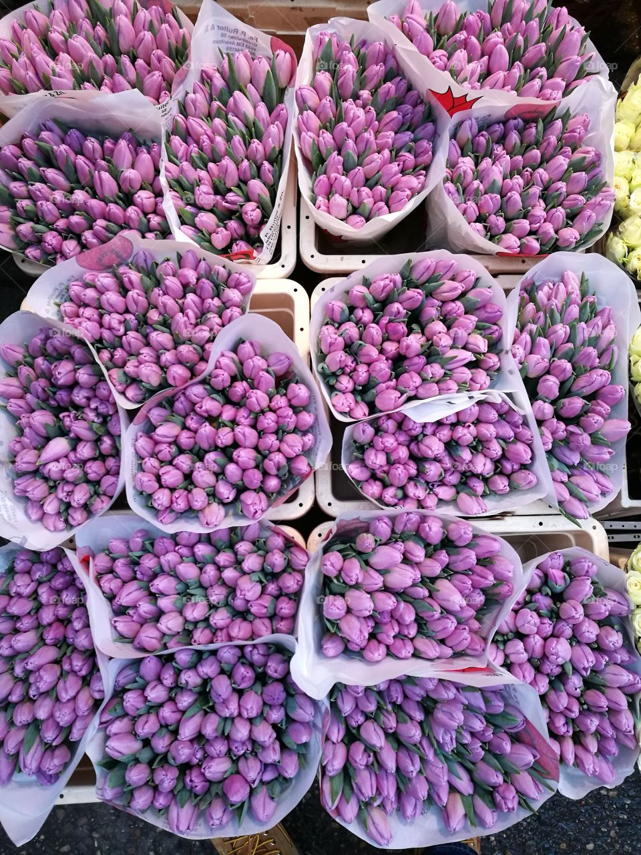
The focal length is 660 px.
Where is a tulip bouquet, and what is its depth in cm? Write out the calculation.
Position in the image: (433, 760)
Opposite edges: (320, 769), (553, 753)
Apparent size = sqrt((553 - 320)^2 + (769 - 753)^2) = 234 px
Actual size ≈ 27.2 cm
Depth = focal length * actual size / apparent size = 660 * 27.2 / 234 = 76.7 cm
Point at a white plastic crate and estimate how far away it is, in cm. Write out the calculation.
Position in the image: (525, 534)
Opposite edges: (312, 534), (607, 536)
Apparent size = sqrt((607 - 312)^2 + (536 - 534)^2) = 295 px
Actual size ≈ 39.4 cm
Depth = focal length * actual size / apparent size = 660 * 39.4 / 295 = 88.1 cm
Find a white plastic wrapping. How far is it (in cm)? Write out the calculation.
Position in the image: (201, 824)
Opposite edges: (88, 756), (312, 780)
Apparent size = sqrt((312 - 88)^2 + (780 - 756)^2) = 225 px
Actual size ≈ 25.7 cm
Depth = focal length * actual size / apparent size = 660 * 25.7 / 225 = 75.4 cm
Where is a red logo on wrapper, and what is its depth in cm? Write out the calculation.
Position in the image: (106, 255)
Opposite edges: (79, 263), (133, 246)
Apparent size = sqrt((133 - 79)^2 + (263 - 246)^2) = 57 px
Actual size ≈ 6.9 cm
Depth = focal length * actual size / apparent size = 660 * 6.9 / 57 = 79.9 cm
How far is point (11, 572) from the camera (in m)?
0.842
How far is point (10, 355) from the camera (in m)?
0.830
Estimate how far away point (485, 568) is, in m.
0.786
